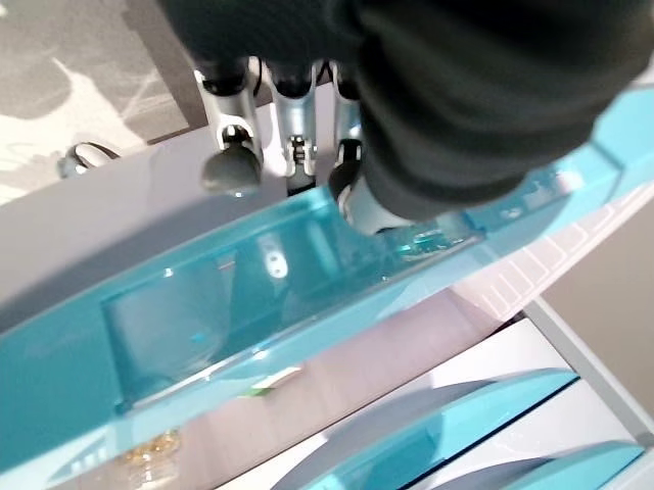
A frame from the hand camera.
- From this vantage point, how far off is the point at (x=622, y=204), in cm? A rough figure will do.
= 23
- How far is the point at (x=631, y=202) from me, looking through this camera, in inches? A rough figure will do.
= 9
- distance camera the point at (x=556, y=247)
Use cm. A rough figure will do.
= 30
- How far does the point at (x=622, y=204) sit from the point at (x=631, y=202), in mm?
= 5
